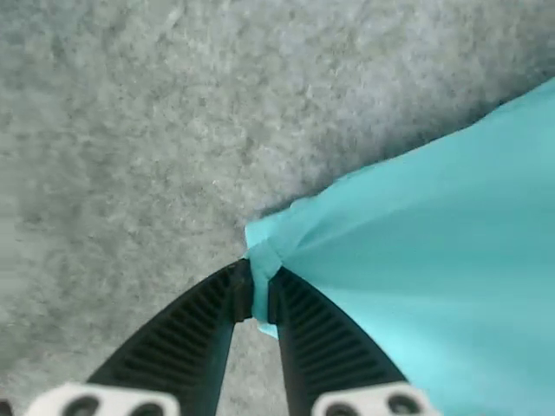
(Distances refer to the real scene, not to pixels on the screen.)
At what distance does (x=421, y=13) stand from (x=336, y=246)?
9.0 centimetres

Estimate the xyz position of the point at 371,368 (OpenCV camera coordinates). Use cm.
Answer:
(1.9, 3.5, 8.6)

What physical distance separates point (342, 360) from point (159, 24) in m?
0.13

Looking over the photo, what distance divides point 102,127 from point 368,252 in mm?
116

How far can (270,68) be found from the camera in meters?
0.14

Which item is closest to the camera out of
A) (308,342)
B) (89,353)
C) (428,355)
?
(308,342)

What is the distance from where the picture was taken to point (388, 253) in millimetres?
155

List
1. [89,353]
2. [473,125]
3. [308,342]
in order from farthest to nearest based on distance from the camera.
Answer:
[89,353] → [473,125] → [308,342]

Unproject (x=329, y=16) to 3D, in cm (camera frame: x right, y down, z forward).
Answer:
(1.6, -6.8, 13.9)

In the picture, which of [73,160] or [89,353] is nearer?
[73,160]

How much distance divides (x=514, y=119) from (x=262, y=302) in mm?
111

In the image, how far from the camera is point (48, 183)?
163 mm

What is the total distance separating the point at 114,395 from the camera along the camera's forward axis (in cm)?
7.2

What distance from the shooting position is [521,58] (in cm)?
14.3

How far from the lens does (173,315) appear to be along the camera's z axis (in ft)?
0.33

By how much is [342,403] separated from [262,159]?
0.339 ft

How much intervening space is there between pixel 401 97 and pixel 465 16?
0.111 ft

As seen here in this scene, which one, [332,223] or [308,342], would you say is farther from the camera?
[332,223]

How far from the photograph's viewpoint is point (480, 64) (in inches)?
5.67

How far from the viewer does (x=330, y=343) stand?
0.10m

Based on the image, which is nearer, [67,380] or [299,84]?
[299,84]

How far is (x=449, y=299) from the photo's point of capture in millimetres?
162

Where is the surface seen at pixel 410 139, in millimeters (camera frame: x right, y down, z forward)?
(49, -27, 153)
